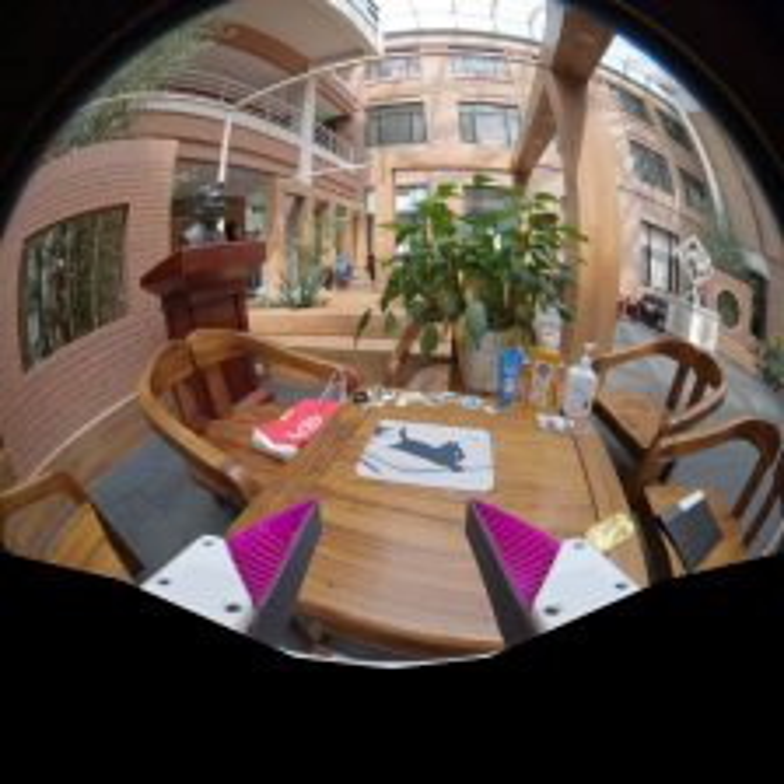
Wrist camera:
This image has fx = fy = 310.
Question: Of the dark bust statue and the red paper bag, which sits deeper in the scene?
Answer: the dark bust statue

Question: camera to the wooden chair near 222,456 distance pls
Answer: 59.6 centimeters

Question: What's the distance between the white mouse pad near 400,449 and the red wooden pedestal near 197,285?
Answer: 137.5 centimeters

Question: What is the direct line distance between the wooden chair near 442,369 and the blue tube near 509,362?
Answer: 77.7 centimeters

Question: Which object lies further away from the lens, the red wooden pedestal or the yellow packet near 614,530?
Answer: the red wooden pedestal

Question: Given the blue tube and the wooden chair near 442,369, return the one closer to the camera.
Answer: the blue tube

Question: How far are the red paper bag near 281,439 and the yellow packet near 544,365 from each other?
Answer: 75.7 centimeters

